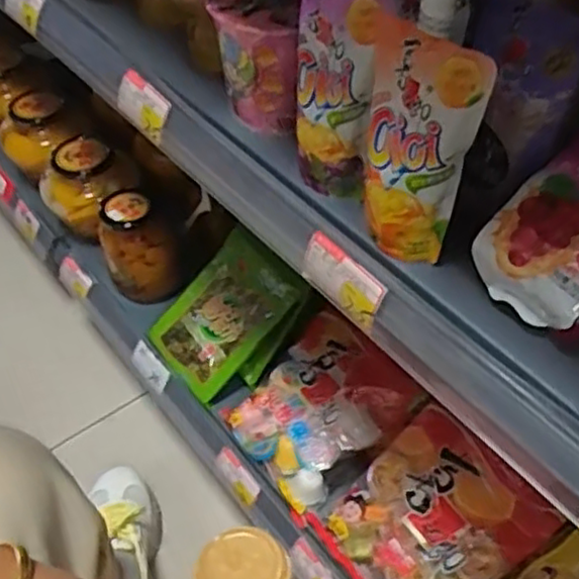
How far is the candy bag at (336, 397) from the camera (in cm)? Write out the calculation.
Endpoints: (385, 354), (267, 473)
True size ~ 18.9 cm
Apparent size = sqrt((385 - 267)**2 + (473 - 354)**2) = 168 px
Focal length ~ 710 px
Depth = focal length * true size / apparent size = 710 * 18.9 / 168 = 79.9 cm
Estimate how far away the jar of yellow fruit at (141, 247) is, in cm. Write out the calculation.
Endpoints: (141, 192), (141, 303)
True size ~ 14.4 cm
Apparent size = 303 - 192 = 111 px
Depth = focal length * true size / apparent size = 710 * 14.4 / 111 = 92.1 cm
